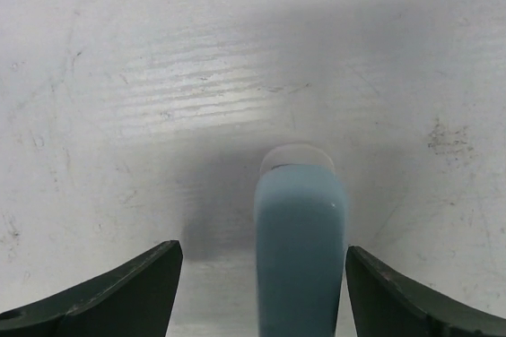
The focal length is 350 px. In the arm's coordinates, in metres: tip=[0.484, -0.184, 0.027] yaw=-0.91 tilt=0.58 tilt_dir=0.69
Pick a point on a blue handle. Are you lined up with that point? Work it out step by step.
Blue handle: pixel (300, 208)
Going straight down, the gripper lands at: (261, 252)
Offset right in the image ≈ 0.014 m
Offset up in the image ≈ 0.033 m
Image right, in the arm's axes = (cos(yaw), sin(yaw)) = (cos(-0.91), sin(-0.91)) = (0.614, -0.790)
Image up, in the arm's axes = (-sin(yaw), cos(yaw)) = (0.790, 0.614)
Move = offset right × image right + offset up × image up = 0.014 × (0.614, -0.790) + 0.033 × (0.790, 0.614) = (0.035, 0.009) m
Target = tip + move = (0.484, -0.184) + (0.035, 0.009) = (0.519, -0.175) m
Length of the move = √(0.035² + 0.009²) = 0.036 m
Lined up (within 0.02 m)? 0.036 ≥ 0.02, so no
